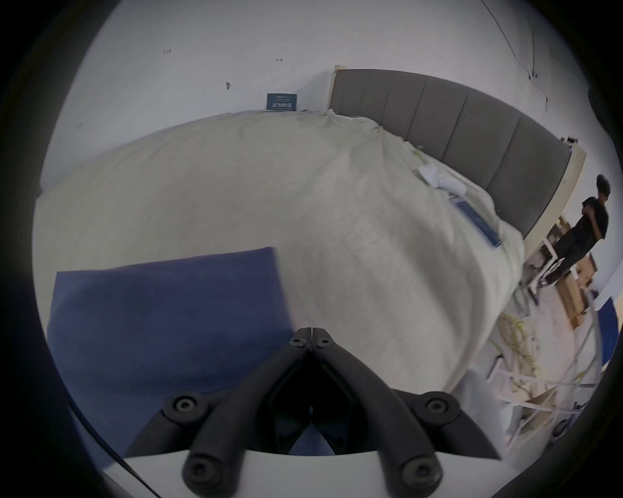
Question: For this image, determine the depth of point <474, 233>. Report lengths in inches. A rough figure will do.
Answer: Point <474, 233> sits about 10in away.

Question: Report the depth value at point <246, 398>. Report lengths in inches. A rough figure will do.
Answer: Its depth is about 2in.

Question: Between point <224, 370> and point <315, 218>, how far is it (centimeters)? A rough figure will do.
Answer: It's about 18cm.

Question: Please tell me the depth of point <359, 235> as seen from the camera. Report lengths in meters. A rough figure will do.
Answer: Close to 0.21m.

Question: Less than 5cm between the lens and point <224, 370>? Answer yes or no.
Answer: No

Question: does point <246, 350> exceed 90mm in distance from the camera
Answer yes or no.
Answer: Yes

